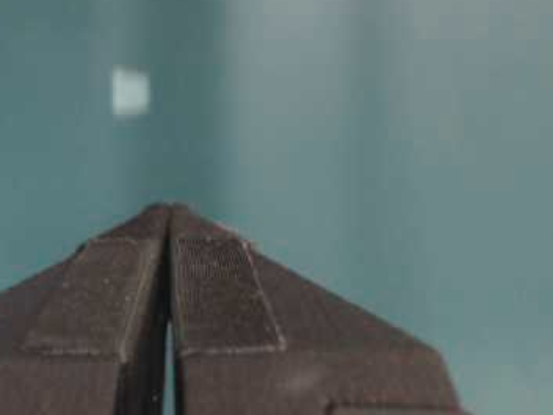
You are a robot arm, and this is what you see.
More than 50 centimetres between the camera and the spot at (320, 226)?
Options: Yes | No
No
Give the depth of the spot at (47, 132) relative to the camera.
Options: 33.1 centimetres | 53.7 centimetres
33.1 centimetres
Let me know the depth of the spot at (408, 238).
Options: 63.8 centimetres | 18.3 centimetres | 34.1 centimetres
34.1 centimetres
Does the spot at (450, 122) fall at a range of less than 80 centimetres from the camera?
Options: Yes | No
Yes
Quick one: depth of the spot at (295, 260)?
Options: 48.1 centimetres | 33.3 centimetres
33.3 centimetres
